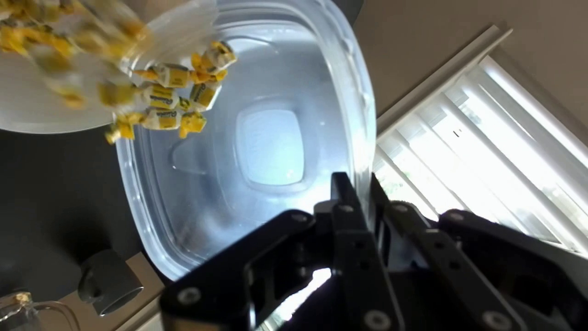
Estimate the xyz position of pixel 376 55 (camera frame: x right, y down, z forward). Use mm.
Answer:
(230, -320, 970)

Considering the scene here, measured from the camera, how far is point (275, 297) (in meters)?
0.11

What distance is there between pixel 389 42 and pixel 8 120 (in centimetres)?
92.7

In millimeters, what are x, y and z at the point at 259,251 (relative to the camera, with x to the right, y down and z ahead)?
(-11, 26, 101)

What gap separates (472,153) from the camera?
930mm

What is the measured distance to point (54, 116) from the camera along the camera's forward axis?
0.774ft

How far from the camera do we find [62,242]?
1.772ft

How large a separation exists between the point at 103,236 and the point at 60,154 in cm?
29.4

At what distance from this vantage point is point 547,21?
86.0cm

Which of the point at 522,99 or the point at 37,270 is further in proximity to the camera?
the point at 522,99

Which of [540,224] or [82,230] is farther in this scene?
[540,224]

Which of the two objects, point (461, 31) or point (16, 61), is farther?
point (461, 31)

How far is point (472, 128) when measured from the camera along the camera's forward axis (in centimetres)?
92.5

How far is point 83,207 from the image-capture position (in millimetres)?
499

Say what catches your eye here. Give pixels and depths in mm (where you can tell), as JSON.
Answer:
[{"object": "white bowl", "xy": [55, 114], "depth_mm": 237}, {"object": "clear plastic container", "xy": [271, 146]}]

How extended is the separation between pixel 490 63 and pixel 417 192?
1.334 ft

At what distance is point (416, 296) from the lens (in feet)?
0.29

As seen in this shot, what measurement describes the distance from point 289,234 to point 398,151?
3.033ft
